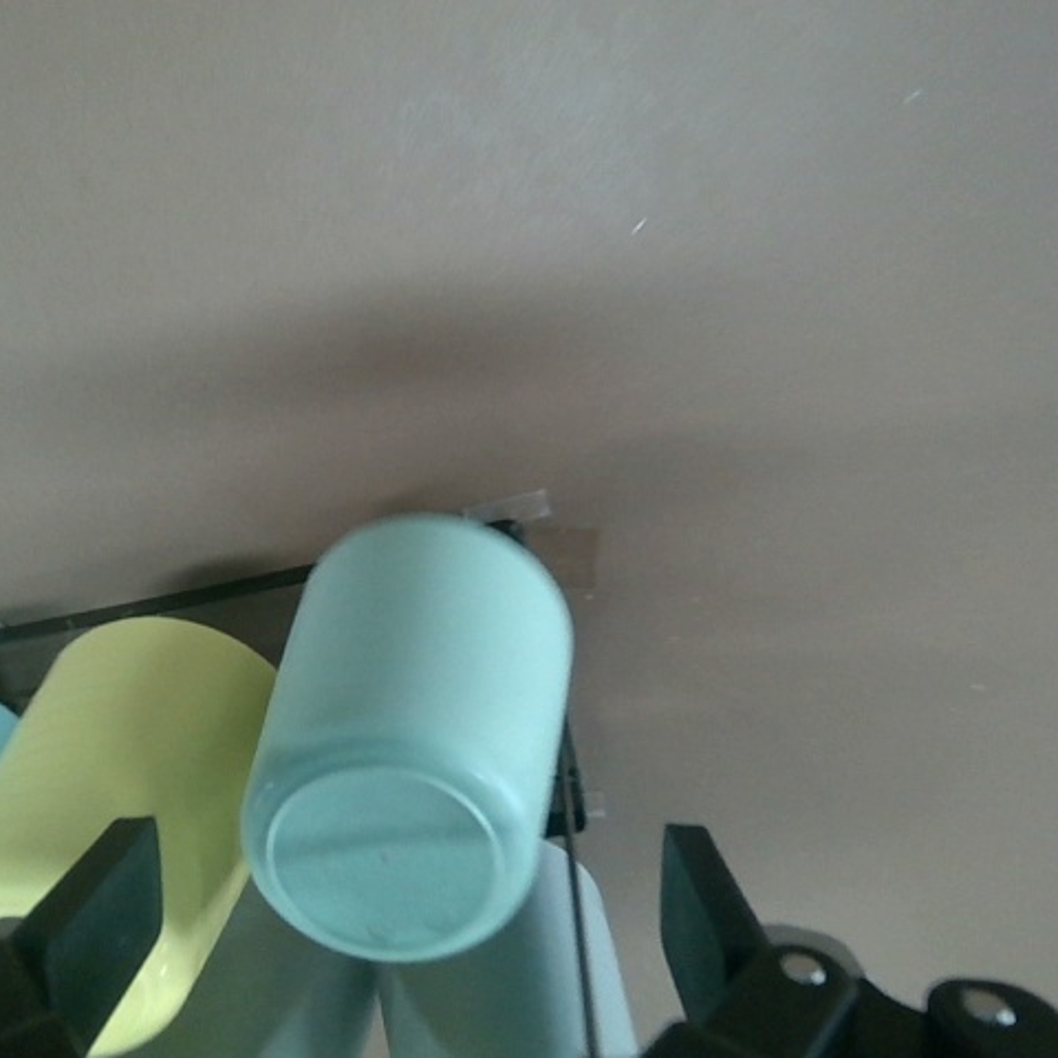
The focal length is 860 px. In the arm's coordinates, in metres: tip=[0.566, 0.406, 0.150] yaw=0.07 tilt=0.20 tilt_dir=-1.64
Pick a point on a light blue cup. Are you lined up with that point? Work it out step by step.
Light blue cup: pixel (413, 728)
Going straight down, the gripper lands at: (420, 833)
Error right in the image ≈ -0.002 m
Error up in the image ≈ 0.021 m
Image right, in the arm's axes = (cos(yaw), sin(yaw)) = (cos(0.07), sin(0.07)) = (0.998, 0.070)
Image up, in the arm's axes = (-sin(yaw), cos(yaw)) = (-0.070, 0.998)
Move = error right × image right + error up × image up = -0.002 × (0.998, 0.070) + 0.021 × (-0.070, 0.998) = (-0.003, 0.021) m
New position = tip + move = (0.566, 0.406) + (-0.003, 0.021) = (0.563, 0.427) m
Length of the move = √((-0.003)² + 0.021²) = 0.021 m
Lined up (within 0.02 m)? 0.021 ≥ 0.02, so no
